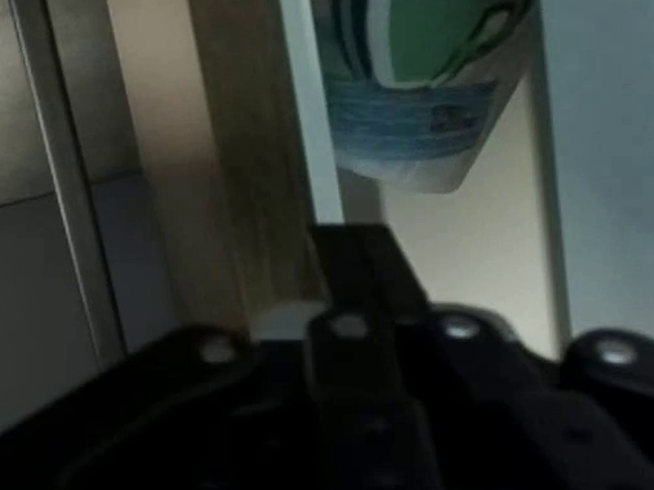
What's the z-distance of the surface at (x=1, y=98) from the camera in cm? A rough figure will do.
~97 centimetres
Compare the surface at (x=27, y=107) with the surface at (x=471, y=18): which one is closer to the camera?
the surface at (x=471, y=18)
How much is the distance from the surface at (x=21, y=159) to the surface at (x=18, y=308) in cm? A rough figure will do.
~33 centimetres
